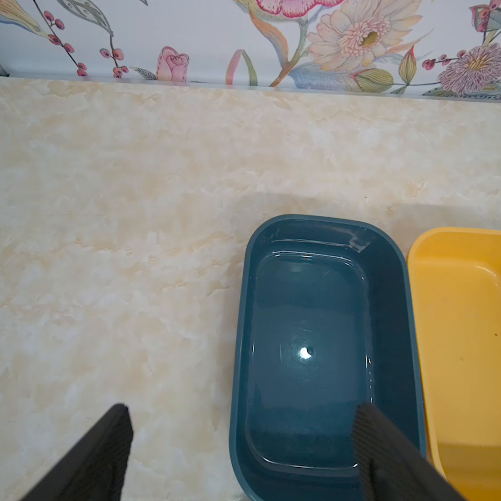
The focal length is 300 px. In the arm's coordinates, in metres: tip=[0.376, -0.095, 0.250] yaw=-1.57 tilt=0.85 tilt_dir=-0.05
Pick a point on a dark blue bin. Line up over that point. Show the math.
Dark blue bin: pixel (324, 337)
Going straight down, the gripper lands at: (233, 395)
Gap right in the picture ≈ 0.102 m
Gap up in the picture ≈ 0.052 m
Picture right, in the arm's axes = (cos(yaw), sin(yaw)) = (cos(-1.57), sin(-1.57)) = (0.001, -1.000)
Picture up, in the arm's axes = (-sin(yaw), cos(yaw)) = (1.000, 0.001)
Move = gap right × picture right + gap up × picture up = 0.102 × (0.001, -1.000) + 0.052 × (1.000, 0.001) = (0.052, -0.102) m
Goal = tip + move = (0.376, -0.095) + (0.052, -0.102) = (0.428, -0.197) m
Distance to move = √(0.052² + (-0.102)²) = 0.114 m
Lined up before the move (within 0.02 m)? 0.114 ≥ 0.02, so no
